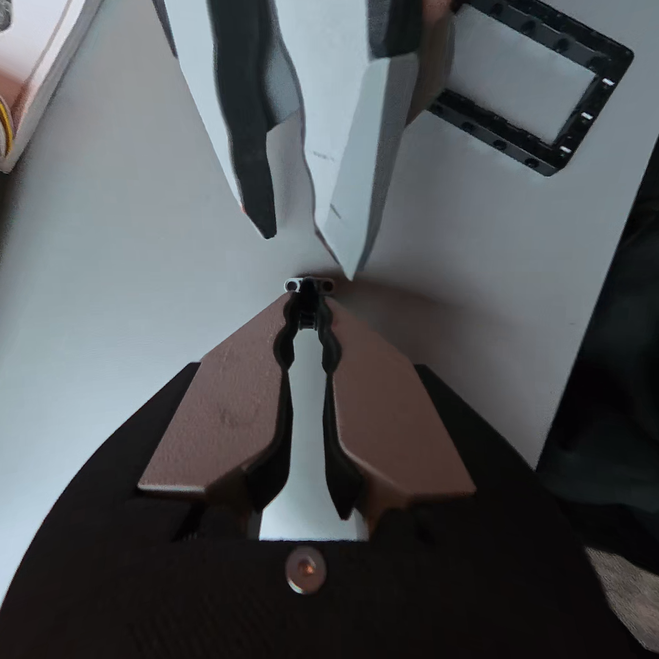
distance camera to the grey table located at (x=101, y=255) (cm) ... 16
sensor-to-surface at (x=571, y=445) distance (cm) ... 15
the surface at (x=313, y=411) depth (cm) ... 16
the surface at (x=239, y=180)/the surface at (x=57, y=159) farther from lens ... surface at (x=57, y=159)
Euclidean the surface at (x=239, y=180)–the grey table located at (x=101, y=255) (cm) ... 9
camera-to-surface at (x=80, y=411) distance (cm) ... 16
depth to the surface at (x=596, y=112) (cm) ... 15
the surface at (x=304, y=232) depth (from camera) (cm) ... 16
